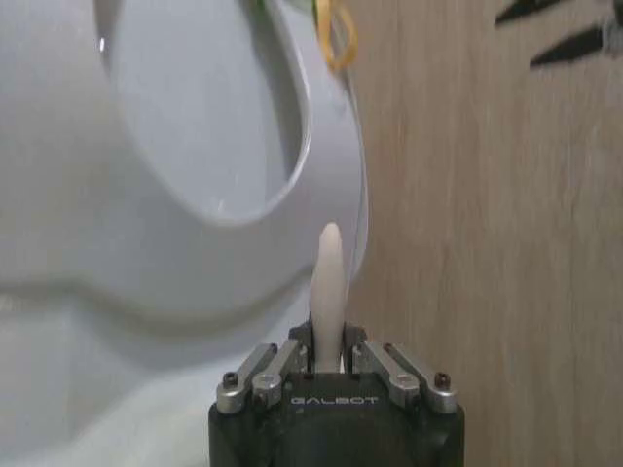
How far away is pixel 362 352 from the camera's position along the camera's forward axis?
0.528ft

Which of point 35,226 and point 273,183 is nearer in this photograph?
point 35,226

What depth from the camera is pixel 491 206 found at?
55.4 cm

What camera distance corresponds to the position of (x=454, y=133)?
0.601 m

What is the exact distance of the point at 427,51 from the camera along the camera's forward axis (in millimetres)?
642

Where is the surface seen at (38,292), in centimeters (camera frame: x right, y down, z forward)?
(-18.4, 2.7, 21.0)

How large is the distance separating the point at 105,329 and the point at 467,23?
26.12 inches

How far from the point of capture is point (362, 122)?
2.455ft

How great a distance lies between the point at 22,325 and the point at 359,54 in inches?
28.63

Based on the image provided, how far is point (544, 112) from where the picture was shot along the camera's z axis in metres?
0.502

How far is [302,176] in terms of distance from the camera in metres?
0.330

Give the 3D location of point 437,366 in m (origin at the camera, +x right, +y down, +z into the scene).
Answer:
(0.236, 0.186, 0.612)

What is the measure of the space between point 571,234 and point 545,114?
14.8 cm

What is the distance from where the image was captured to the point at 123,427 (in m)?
0.243

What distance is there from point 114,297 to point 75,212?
5.5 cm

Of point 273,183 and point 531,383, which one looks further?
point 531,383

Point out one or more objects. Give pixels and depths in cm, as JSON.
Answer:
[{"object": "toilet brush", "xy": [328, 281], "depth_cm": 18.0}]
